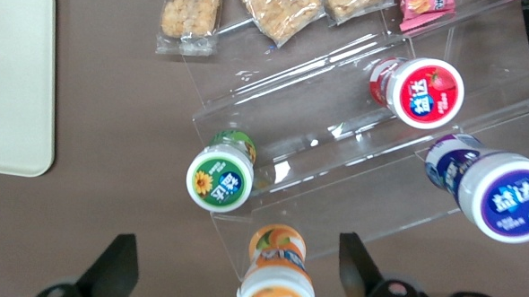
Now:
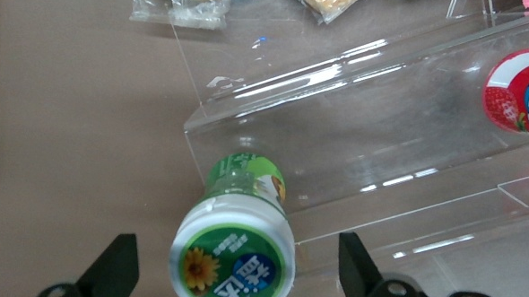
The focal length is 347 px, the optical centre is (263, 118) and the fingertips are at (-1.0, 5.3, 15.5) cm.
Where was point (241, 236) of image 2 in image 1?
[222, 163]
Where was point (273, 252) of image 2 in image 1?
[239, 171]
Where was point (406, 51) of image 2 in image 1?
[327, 62]
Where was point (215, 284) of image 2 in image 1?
[211, 190]
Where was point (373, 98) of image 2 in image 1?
[305, 92]
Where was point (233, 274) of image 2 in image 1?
[219, 184]
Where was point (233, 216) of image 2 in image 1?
[218, 153]
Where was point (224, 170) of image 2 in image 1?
[216, 139]
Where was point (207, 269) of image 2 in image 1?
[206, 182]
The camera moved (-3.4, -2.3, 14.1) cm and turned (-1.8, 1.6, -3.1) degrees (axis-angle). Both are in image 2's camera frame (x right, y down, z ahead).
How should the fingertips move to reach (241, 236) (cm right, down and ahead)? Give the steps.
Match in image 1: (222, 163)
Lens distortion: small
Corrected for the turn = (222, 163) rotated by (1.8, -1.6, 3.1) degrees = (210, 150)
Parallax in y = 150 − 236 = -86 px
Pixels from centre = 150 − 118 = 32 px
Depth = (focal length × move down − pixels from centre × move ahead) ÷ parallax = (347 × (-2.3) − 32 × 14.1) ÷ (-86) = (-798.1 − 451.2) ÷ (-86) = -1249.3 ÷ (-86) = 14.5 cm
Right of the camera = (x − centre x) × depth ÷ focal length = (241 − 263) × 14.5 ÷ 347 = -0.9 cm
Down from the camera = (y − centre y) × depth ÷ focal length = (236 − 118) × 14.5 ÷ 347 = 4.9 cm
Offset = (right, down, depth) − fingertips = (-0.9, 4.9, 14.5) − (-1.0, 5.3, 15.5) = (0.1, -0.4, -1.0) cm
Between the fingers? yes
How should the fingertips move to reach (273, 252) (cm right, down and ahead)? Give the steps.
Match in image 1: (239, 171)
Lens distortion: small
Corrected for the turn = (239, 171) rotated by (1.8, -1.6, 3.1) degrees = (227, 158)
Parallax in y = 158 − 252 = -94 px
Pixels from centre = 158 − 118 = 40 px
Depth = (focal length × move down − pixels from centre × move ahead) ÷ parallax = (347 × (-2.3) − 40 × 14.1) ÷ (-94) = (-798.1 − 564) ÷ (-94) = -1362.1 ÷ (-94) = 14.5 cm
Right of the camera = (x − centre x) × depth ÷ focal length = (273 − 263) × 14.5 ÷ 347 = 0.4 cm
Down from the camera = (y − centre y) × depth ÷ focal length = (252 − 118) × 14.5 ÷ 347 = 5.6 cm
Offset = (right, down, depth) − fingertips = (0.4, 5.6, 14.5) − (-1.0, 5.3, 15.5) = (1.4, 0.3, -1.0) cm
Between the fingers? yes
